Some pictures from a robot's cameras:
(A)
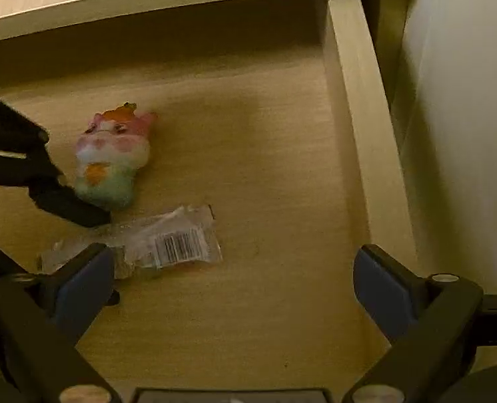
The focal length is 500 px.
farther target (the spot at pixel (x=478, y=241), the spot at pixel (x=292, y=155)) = spot at pixel (x=292, y=155)
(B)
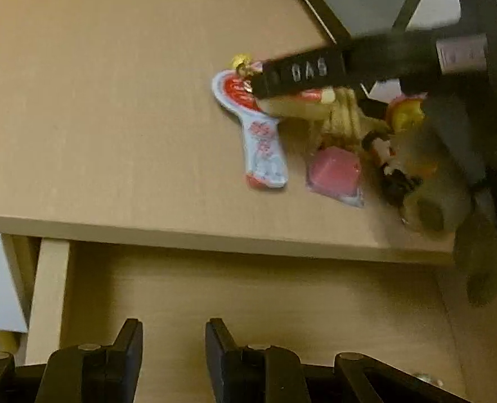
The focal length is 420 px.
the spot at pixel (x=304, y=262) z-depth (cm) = 40
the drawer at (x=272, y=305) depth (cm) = 36
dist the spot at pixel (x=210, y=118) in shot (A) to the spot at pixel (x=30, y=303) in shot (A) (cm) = 27
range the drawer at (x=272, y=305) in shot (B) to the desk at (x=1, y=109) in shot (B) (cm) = 27
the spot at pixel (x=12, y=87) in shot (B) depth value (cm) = 25
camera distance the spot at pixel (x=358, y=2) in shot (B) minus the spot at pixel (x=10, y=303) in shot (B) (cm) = 9
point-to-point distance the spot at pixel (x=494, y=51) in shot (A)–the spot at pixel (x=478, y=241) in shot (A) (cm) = 8
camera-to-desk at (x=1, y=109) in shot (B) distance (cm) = 23
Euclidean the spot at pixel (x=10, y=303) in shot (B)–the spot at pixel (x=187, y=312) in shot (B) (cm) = 14
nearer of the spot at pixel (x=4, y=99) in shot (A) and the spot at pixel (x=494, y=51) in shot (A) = spot at pixel (x=494, y=51) in shot (A)
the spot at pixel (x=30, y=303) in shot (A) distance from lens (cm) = 8
